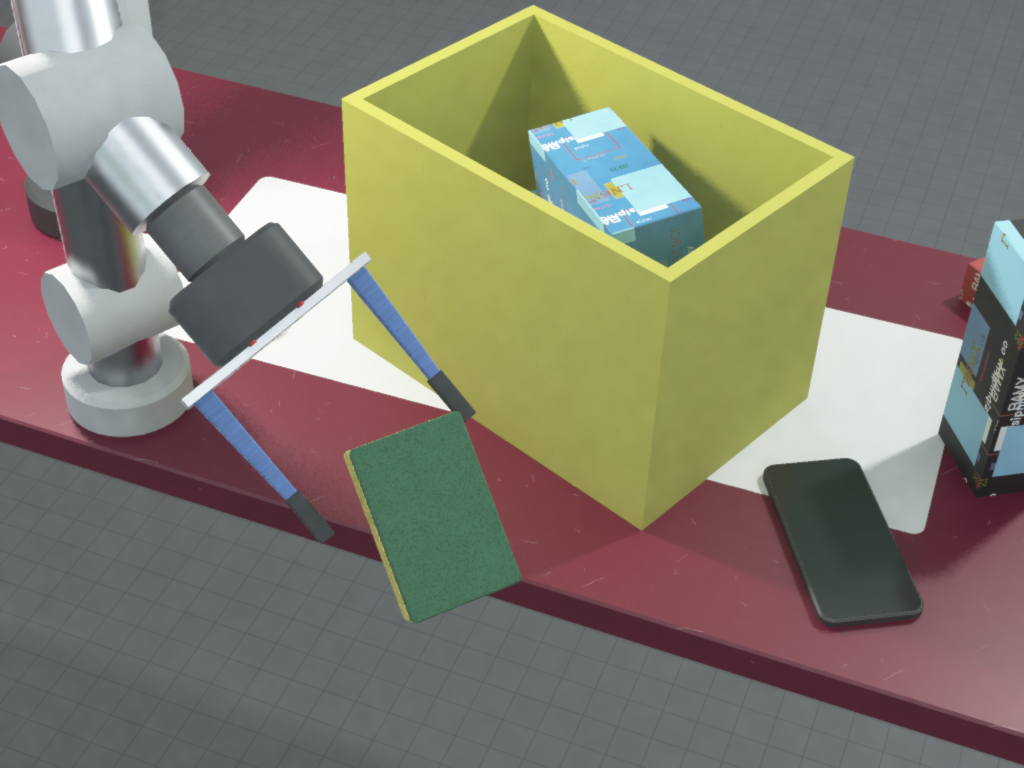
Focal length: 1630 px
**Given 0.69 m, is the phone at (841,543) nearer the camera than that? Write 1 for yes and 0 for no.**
0

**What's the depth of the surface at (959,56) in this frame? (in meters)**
3.26

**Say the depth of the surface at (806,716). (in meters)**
2.01

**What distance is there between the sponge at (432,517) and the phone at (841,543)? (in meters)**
0.35

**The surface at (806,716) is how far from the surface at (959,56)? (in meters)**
1.73

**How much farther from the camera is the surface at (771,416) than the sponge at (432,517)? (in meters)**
0.31

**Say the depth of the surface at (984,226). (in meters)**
2.82

